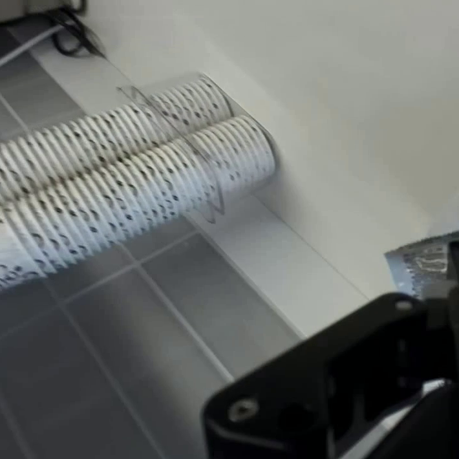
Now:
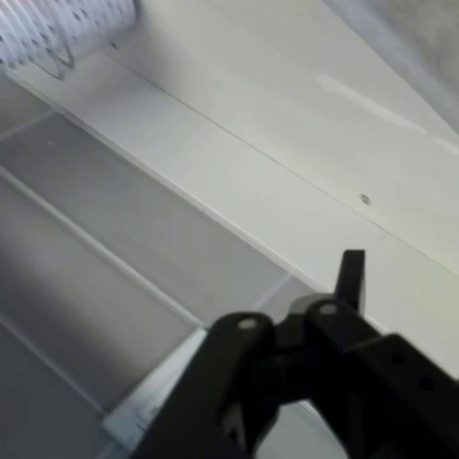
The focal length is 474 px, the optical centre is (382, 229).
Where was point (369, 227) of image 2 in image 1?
hidden
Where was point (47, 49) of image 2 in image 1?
[207, 201]
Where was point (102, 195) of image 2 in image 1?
[226, 317]
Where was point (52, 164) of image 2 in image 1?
[191, 283]
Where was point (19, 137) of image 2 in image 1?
[168, 254]
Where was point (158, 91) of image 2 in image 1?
[282, 224]
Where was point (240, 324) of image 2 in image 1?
on the gripper
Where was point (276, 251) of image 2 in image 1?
hidden
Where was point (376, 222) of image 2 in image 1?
hidden
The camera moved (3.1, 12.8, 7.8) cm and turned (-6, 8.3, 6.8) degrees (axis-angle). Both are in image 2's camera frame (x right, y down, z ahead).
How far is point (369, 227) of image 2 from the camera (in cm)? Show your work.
In image 1: hidden, so can't triangulate
Depth by eye ≈ 55.4 cm
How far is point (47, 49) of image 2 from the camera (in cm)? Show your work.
In image 1: (207, 201)
Lens distortion: small
Without the rotation = (207, 201) rotated by (6, -8.3, -6.8) degrees = (116, 174)
Disparity in y = 174 − 49 = 125 px
Pixels from centre = 174 − 229 = -55 px
Depth = (focal length × move down − pixels from centre × move ahead) / disparity = (474 × 12.8 − (-55) × 7.8) / 125 = (6067.2 − (-429)) / 125 = 6496.2 / 125 = 52.0 cm
